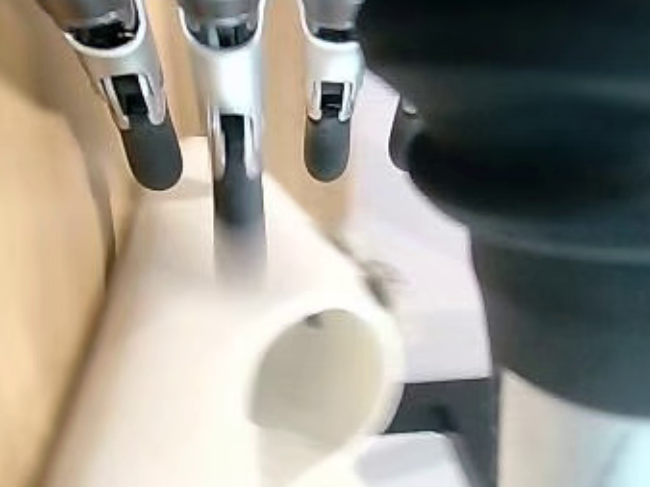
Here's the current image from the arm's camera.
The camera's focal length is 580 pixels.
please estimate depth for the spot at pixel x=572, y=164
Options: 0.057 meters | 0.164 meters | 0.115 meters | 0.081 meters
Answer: 0.057 meters
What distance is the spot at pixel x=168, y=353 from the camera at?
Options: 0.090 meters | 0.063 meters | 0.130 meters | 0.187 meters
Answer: 0.130 meters
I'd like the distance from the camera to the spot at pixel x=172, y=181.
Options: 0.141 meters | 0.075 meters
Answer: 0.141 meters
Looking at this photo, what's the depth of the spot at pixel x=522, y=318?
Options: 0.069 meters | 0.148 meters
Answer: 0.069 meters
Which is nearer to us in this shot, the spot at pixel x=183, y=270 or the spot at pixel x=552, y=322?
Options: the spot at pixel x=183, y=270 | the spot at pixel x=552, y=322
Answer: the spot at pixel x=552, y=322
